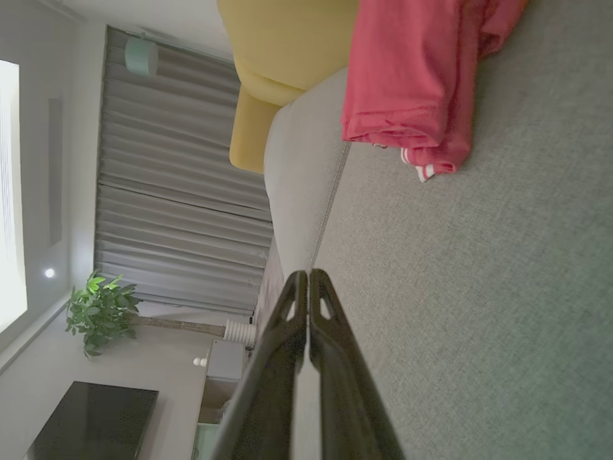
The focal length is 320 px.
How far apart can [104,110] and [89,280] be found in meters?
1.779

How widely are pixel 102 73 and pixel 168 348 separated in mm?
2870

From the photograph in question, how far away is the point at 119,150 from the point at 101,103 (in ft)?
1.542

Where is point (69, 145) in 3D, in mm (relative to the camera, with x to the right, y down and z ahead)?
(-2468, -883, 3296)

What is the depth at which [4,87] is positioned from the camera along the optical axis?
2.379 metres

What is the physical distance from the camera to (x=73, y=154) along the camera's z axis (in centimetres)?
333.3

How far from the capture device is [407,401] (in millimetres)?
177

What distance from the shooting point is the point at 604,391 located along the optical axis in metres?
0.096

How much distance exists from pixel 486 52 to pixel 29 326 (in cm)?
426.1

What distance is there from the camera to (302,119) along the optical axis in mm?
992

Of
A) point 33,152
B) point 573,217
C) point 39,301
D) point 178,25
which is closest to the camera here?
point 573,217

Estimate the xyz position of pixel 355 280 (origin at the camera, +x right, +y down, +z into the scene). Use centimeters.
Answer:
(4.3, 4.4, 27.2)

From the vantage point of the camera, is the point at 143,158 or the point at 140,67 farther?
the point at 143,158

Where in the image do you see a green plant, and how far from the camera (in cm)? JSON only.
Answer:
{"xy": [99, 310], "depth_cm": 299.8}

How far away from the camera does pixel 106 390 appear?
2.530 m

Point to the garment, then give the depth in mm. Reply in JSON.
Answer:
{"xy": [407, 71], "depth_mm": 183}

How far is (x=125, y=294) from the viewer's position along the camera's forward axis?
318.6 cm

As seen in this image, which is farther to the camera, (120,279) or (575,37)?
(120,279)

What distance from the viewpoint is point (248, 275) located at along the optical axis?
4085mm
